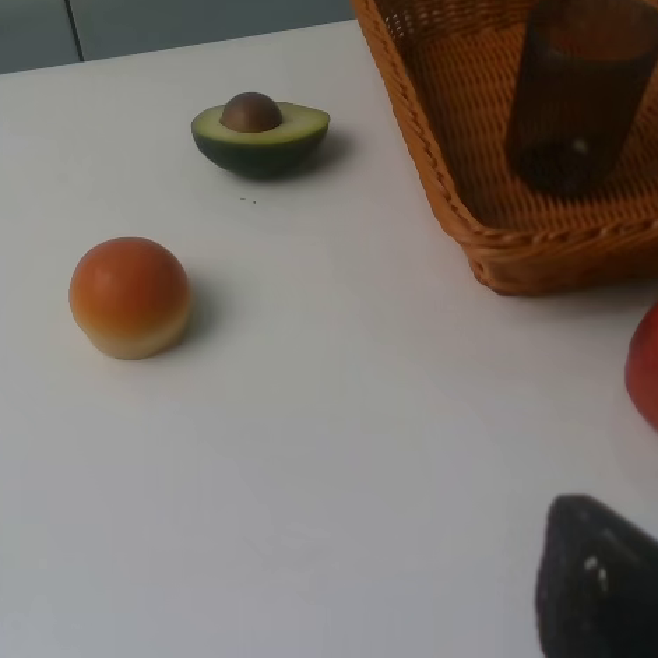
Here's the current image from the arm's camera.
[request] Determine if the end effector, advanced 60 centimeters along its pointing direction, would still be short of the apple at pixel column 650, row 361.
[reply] No.
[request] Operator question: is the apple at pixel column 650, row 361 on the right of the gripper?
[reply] Yes.
